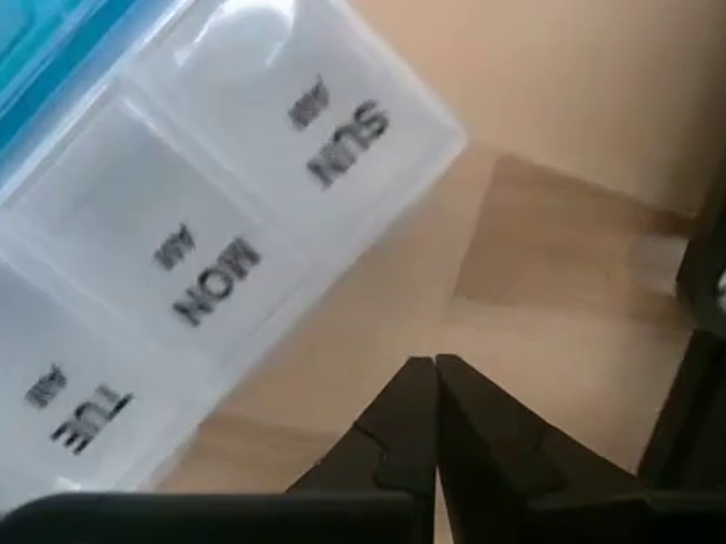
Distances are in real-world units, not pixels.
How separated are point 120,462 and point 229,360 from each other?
0.86 inches

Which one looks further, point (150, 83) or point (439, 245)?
point (439, 245)

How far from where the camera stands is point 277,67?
0.076 meters

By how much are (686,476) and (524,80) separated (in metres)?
0.089

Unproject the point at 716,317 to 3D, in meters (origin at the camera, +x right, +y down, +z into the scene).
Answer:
(0.063, 0.008, 0.100)

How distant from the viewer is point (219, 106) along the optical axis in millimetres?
76

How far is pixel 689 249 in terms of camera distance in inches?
4.00

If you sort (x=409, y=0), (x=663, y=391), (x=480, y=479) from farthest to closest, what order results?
1. (x=663, y=391)
2. (x=409, y=0)
3. (x=480, y=479)

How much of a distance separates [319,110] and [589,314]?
0.257 feet

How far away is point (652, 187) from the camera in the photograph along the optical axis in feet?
0.390

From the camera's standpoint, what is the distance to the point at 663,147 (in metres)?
0.117

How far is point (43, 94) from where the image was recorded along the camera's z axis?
74 mm

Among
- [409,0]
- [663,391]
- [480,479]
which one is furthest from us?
[663,391]

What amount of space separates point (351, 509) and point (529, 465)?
3.5 cm

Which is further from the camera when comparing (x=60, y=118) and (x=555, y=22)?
(x=555, y=22)

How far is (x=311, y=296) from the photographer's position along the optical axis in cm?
8.3

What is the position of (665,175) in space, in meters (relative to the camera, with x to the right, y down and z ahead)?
(0.064, -0.020, 0.119)

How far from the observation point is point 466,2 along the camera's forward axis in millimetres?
107

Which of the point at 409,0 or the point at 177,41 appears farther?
the point at 409,0

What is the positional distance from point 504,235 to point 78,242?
78 millimetres

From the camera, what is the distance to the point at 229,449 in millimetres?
121

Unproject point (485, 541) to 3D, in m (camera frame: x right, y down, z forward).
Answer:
(0.015, 0.034, 0.071)

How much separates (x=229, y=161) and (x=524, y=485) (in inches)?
2.13
